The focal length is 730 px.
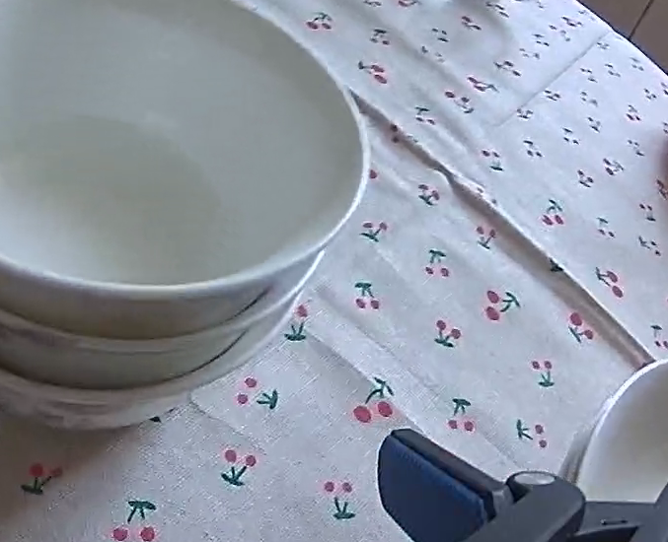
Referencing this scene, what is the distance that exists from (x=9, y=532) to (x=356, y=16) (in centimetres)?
31.6

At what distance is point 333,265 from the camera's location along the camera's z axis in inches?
10.47

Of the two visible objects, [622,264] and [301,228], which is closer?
[301,228]

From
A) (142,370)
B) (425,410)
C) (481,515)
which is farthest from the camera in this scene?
(425,410)

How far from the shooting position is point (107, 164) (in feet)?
0.600

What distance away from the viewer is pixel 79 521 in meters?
0.178

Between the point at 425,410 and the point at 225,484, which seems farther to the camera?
the point at 425,410

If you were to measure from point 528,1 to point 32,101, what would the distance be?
0.407m

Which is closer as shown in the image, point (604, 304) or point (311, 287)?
point (311, 287)

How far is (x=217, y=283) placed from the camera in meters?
0.131

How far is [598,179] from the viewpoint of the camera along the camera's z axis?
0.376 meters

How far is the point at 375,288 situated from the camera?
269 mm

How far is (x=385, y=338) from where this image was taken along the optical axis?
0.257 meters

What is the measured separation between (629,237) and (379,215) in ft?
0.490

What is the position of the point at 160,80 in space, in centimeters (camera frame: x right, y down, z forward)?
(-4.6, -5.2, 19.1)

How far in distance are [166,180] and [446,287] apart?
135 millimetres

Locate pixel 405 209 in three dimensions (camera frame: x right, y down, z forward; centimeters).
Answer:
(2.9, -2.5, 29.9)

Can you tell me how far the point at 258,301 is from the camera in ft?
0.477

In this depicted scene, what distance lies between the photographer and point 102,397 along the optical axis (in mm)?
149

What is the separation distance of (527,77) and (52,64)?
1.002ft

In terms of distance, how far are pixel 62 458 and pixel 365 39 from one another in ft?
0.887

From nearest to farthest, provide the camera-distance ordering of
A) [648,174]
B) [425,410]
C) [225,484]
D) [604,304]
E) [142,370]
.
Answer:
[142,370] < [225,484] < [425,410] < [604,304] < [648,174]

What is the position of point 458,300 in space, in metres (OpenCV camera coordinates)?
(0.049, 0.011, 0.283)
